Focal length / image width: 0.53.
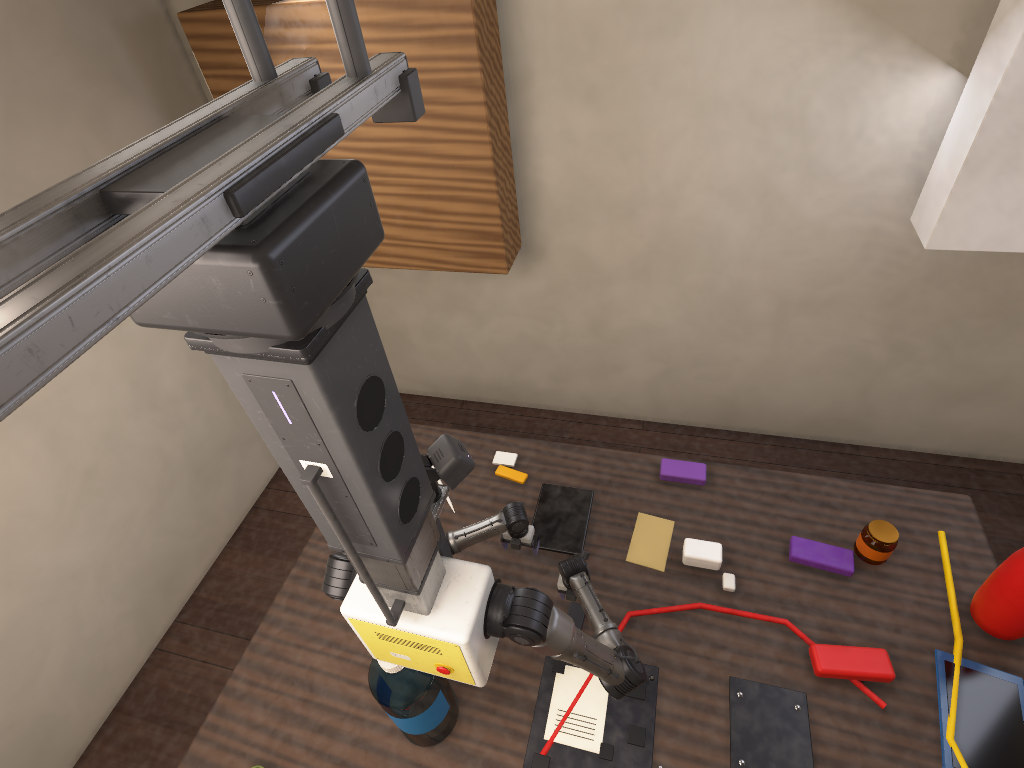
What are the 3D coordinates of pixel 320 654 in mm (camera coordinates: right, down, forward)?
(-661, 934, 1917)

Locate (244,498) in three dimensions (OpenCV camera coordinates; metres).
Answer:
(-1.567, 0.671, 3.254)

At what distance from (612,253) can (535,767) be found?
6.998ft

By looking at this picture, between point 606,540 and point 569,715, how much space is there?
2.040 feet

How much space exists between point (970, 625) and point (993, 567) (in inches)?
10.31

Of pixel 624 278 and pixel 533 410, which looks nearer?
pixel 624 278

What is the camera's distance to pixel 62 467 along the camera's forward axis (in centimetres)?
222.9

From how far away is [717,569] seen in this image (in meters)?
1.971

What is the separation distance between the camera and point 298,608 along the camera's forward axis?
2.049 m

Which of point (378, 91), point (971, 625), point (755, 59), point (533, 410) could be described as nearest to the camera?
point (378, 91)

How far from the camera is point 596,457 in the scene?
7.910ft

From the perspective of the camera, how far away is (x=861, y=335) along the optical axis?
2.705m

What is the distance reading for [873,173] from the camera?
7.237 feet

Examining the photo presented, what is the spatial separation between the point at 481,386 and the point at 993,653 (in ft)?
8.858

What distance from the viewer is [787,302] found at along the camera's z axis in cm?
268.4

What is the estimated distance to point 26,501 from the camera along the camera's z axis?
211.3 cm

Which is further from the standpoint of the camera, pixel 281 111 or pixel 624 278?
pixel 624 278

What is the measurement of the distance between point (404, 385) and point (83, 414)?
1.870m

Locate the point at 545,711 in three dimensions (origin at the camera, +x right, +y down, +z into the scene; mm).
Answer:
(103, 1008, 1709)

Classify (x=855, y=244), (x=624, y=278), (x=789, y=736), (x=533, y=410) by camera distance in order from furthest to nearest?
(x=533, y=410)
(x=624, y=278)
(x=855, y=244)
(x=789, y=736)

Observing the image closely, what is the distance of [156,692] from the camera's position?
8.502ft

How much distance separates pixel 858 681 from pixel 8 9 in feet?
11.578
